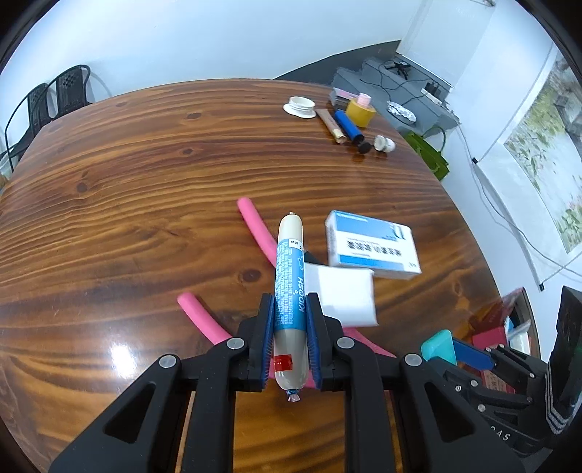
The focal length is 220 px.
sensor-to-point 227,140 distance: 303 mm
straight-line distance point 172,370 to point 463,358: 232 mm
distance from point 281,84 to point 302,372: 605 mm
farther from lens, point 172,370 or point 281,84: point 281,84
